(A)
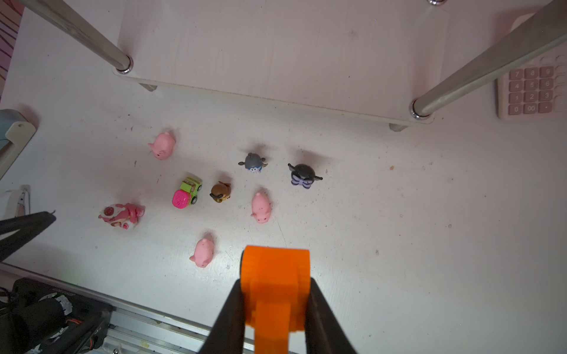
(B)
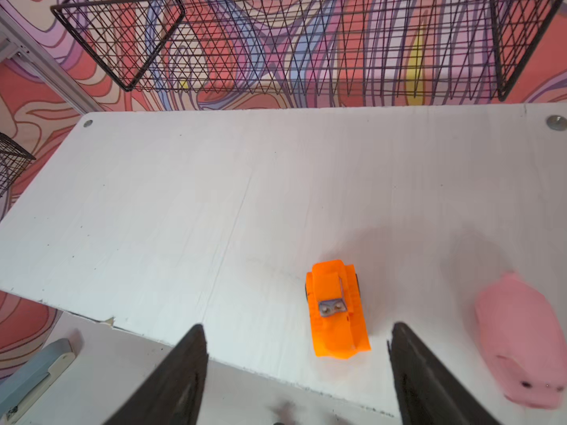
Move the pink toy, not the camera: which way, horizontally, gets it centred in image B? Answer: Left
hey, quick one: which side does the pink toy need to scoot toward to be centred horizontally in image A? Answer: Right
